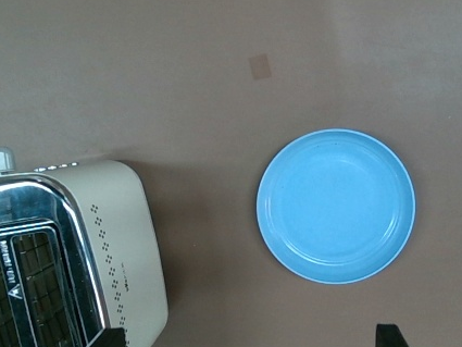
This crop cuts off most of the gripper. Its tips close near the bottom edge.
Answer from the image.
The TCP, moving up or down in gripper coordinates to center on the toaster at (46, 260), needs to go 4.4 centimeters down.
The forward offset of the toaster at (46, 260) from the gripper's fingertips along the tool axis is 24.8 centimeters.
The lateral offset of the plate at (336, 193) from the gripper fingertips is 8.1 centimeters to the right.
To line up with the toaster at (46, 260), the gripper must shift left.
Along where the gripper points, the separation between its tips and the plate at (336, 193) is 38.2 centimeters.
